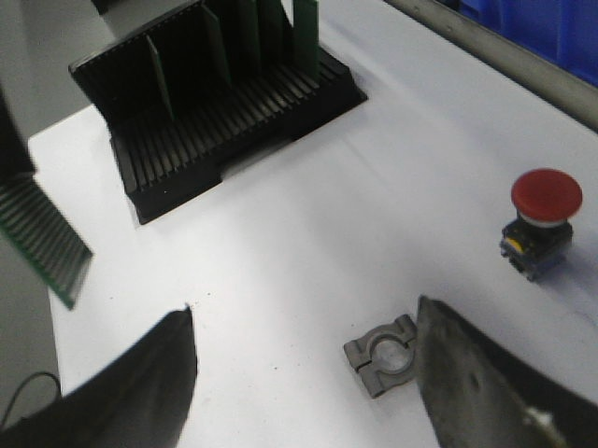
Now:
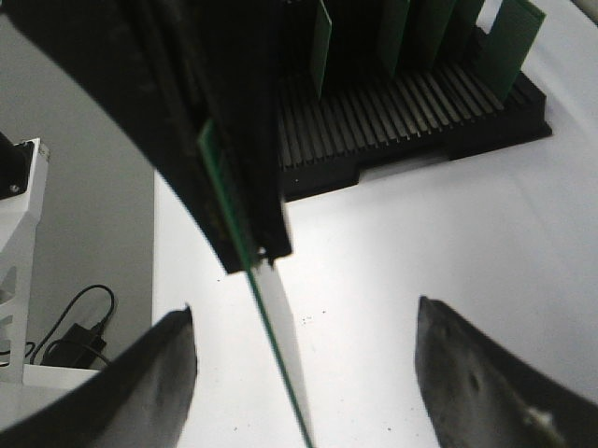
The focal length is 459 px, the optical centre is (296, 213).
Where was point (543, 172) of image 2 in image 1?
[366, 129]
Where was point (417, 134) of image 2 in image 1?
[257, 125]
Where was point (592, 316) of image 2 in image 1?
[419, 228]
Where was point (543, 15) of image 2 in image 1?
[316, 2]
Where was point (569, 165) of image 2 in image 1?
[385, 119]
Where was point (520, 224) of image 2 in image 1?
[355, 175]
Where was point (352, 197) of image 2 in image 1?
[220, 194]
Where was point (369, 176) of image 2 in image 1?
[230, 173]
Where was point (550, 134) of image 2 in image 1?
[367, 99]
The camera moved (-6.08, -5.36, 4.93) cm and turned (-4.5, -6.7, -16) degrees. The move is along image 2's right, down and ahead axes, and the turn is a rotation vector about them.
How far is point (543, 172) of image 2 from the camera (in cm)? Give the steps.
Match in image 1: (366, 129)
Lens distortion: small
Without the rotation = (366, 129) rotated by (4.5, 6.7, 16) degrees = (450, 120)
Shift in x = 450 - 543 = -93 px
Pixels from centre = 450 - 296 = 154 px
Depth = (focal length * move right - pixels from centre * move ahead) / shift = (459 * (-6.08) - 154 * 4.93) / (-93) = (-2790.72 - 759.22) / (-93) = -3549.94 / (-93) = 38.2 cm
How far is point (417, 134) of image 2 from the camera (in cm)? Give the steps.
Match in image 1: (257, 125)
Lens distortion: small
Without the rotation = (257, 125) rotated by (4.5, 6.7, 16) degrees = (341, 87)
Shift in x = 341 - 417 = -76 px
Pixels from centre = 341 - 296 = 45 px
Depth = (focal length * move right - pixels from centre * move ahead) / shift = (459 * (-6.08) - 45 * 4.93) / (-76) = (-2790.72 - 221.85) / (-76) = -3012.57 / (-76) = 39.6 cm
